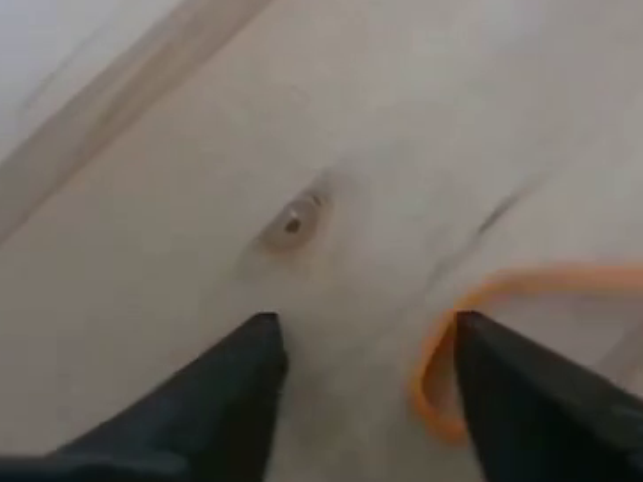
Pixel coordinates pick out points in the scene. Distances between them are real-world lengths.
A straight line from the point at column 486, row 365 to the point at column 273, row 66 would be 6.2 centimeters long.
The point at column 153, row 195 is at a depth of 9.8 centimeters.
The camera sees the point at column 36, row 78 at a depth of 9.7 centimeters.
